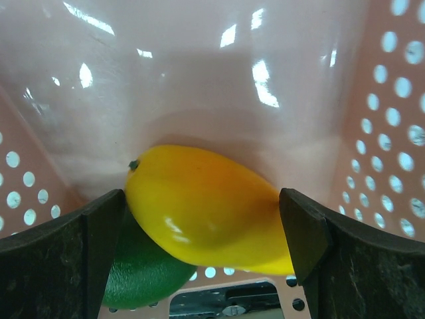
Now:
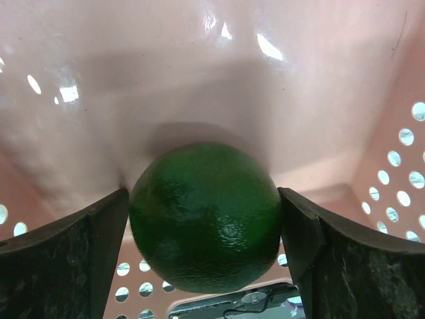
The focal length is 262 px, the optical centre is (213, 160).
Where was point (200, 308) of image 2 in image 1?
[186, 315]
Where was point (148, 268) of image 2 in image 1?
hidden
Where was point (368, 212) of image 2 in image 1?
hidden
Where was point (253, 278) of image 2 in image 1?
on the gripper
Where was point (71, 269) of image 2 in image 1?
on the gripper
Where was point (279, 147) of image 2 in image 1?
hidden
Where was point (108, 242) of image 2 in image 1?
on the gripper
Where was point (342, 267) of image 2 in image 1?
on the gripper
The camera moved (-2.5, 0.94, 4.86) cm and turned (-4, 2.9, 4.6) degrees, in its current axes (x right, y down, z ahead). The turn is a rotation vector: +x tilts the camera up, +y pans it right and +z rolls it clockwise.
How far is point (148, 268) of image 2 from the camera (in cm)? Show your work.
Same point in image 1: hidden, so can't triangulate
Depth by eye ≈ 16.7 cm
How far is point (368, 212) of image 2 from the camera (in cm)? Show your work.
Same point in image 1: hidden, so can't triangulate
Depth by eye ≈ 16.6 cm
